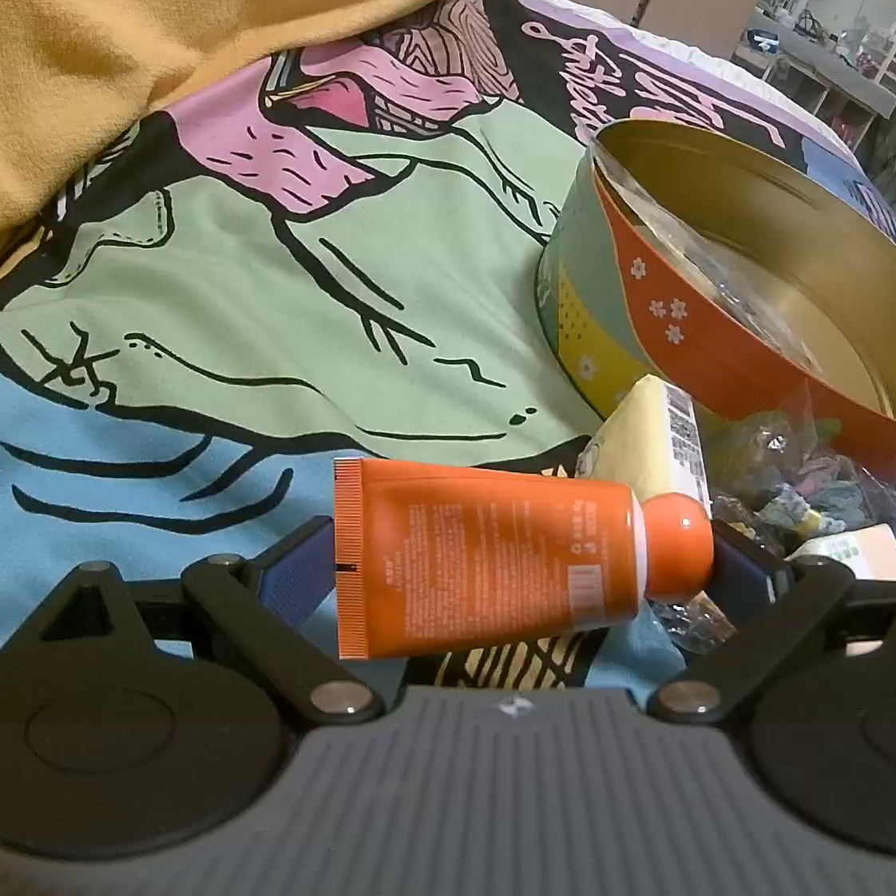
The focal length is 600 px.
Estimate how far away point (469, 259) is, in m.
0.313
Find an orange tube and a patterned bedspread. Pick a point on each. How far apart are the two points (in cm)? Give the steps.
Orange tube: pixel (446, 557), depth: about 12.0 cm
Patterned bedspread: pixel (291, 275), depth: about 26.1 cm
Difference across the image: about 12.4 cm
Depth difference = 26.1 - 12.0 = 14.1 cm
Total distance = sqrt(difference across the image^2 + depth difference^2) = sqrt(12.4^2 + 14.1^2) = 18.8 cm
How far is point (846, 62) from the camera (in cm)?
200.8
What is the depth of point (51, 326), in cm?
18.1
